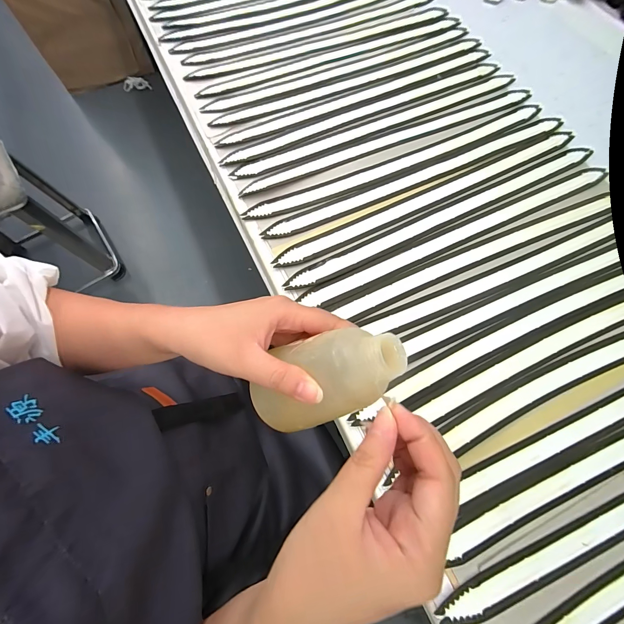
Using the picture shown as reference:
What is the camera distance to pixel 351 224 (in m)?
0.504

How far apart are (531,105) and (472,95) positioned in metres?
0.101

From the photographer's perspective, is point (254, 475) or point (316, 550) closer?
point (316, 550)

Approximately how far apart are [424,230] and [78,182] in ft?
6.319

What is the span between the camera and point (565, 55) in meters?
0.624

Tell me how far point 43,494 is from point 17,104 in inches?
84.87

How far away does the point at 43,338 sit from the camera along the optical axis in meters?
0.280

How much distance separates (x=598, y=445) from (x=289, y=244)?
1.533ft

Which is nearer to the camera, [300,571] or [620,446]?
[300,571]

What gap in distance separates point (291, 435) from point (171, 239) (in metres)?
1.629

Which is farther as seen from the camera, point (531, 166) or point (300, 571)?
point (531, 166)

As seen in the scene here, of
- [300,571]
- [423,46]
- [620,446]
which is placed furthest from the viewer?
[423,46]

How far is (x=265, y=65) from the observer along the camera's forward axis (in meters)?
0.629

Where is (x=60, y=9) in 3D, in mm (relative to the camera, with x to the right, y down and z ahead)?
(-998, -1200, 1281)

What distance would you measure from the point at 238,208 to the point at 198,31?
0.443 m

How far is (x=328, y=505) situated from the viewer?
17.1cm

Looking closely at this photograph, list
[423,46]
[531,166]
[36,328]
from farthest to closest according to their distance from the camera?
1. [423,46]
2. [531,166]
3. [36,328]

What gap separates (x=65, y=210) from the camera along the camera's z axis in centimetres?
124.9

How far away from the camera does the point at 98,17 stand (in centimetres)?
133.8

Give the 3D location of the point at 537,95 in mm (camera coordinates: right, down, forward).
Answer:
(412, -396, 590)

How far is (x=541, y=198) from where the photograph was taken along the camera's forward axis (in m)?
0.511

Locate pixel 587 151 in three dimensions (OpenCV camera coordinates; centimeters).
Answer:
(45.9, -26.7, 53.7)

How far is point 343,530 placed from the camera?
0.162m
